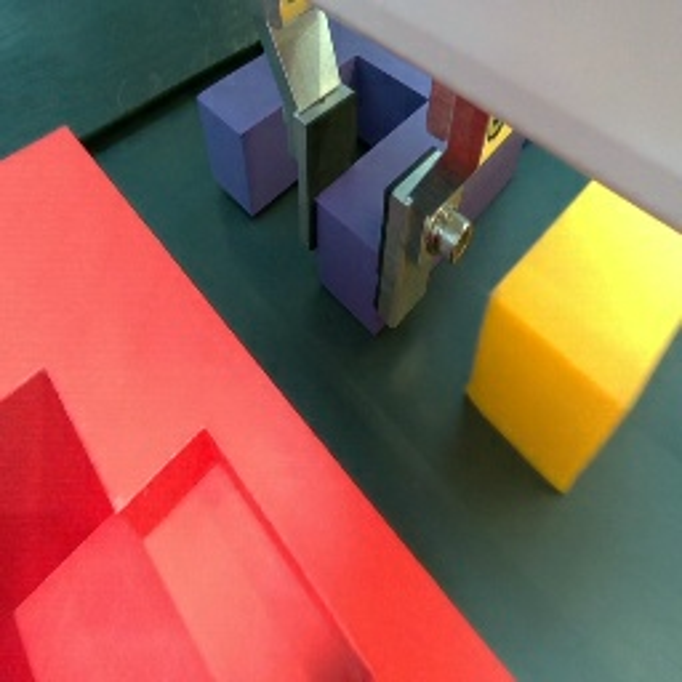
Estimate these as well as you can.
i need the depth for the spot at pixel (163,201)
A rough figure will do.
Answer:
about 19 cm
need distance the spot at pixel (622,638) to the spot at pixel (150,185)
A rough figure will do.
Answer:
about 22 cm
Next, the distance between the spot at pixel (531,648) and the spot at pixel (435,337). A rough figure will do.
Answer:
about 8 cm
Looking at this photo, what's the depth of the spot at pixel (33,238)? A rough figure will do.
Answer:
about 10 cm
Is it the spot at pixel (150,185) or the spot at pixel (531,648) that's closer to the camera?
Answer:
the spot at pixel (531,648)
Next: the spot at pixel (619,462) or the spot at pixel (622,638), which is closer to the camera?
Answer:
the spot at pixel (622,638)
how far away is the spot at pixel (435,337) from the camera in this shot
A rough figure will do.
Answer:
about 15 cm
